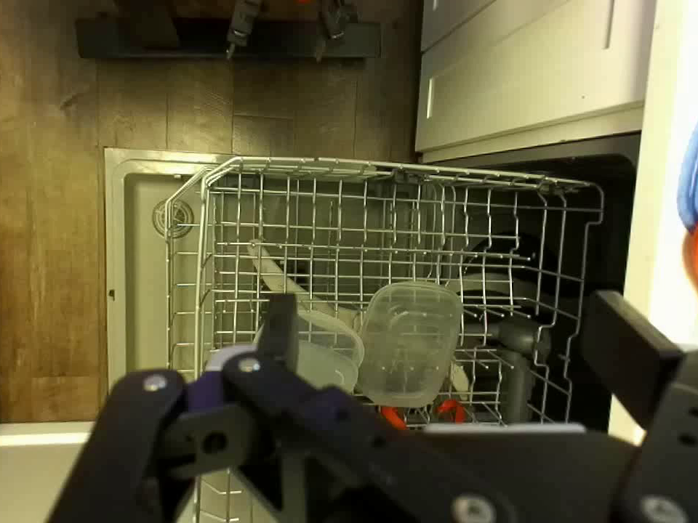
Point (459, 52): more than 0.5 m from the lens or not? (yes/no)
Yes.

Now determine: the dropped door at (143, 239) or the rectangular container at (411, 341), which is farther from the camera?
dropped door

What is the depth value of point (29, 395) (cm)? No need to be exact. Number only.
126

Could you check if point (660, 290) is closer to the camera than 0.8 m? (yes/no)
Yes.

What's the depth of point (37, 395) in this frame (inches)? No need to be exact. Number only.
50

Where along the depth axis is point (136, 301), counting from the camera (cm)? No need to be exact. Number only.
111

